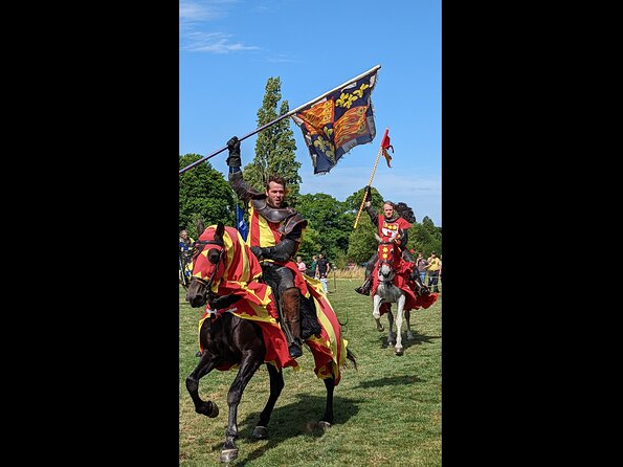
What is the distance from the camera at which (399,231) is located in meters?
15.8

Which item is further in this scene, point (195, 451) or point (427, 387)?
point (427, 387)

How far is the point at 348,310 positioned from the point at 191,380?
18.6 m

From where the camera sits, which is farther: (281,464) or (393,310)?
(393,310)

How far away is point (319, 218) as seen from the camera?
66.8m

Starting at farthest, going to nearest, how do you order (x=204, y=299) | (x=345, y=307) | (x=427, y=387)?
1. (x=345, y=307)
2. (x=427, y=387)
3. (x=204, y=299)

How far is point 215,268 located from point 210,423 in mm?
3077

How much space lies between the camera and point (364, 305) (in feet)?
95.6

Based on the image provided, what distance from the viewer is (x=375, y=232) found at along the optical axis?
52.9 feet

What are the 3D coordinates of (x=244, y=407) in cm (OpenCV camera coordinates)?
(-94, 244, 1096)

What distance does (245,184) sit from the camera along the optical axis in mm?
9061

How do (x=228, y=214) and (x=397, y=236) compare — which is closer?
(x=397, y=236)

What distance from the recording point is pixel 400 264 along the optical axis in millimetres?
16081

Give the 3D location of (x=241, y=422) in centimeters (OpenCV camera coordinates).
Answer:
(-90, 242, 1001)

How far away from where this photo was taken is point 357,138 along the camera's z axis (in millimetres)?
9923

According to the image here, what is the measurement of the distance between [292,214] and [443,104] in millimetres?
4371

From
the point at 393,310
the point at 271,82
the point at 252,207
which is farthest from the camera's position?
the point at 271,82

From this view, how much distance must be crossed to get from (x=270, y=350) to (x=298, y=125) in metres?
2.96

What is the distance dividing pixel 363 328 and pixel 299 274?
11800 mm

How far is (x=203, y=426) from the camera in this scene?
971 cm

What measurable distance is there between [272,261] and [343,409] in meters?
2.89

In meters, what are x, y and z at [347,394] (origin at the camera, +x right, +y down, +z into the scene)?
(0.53, 2.41, 11.73)

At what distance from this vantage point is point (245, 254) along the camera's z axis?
26.4 feet
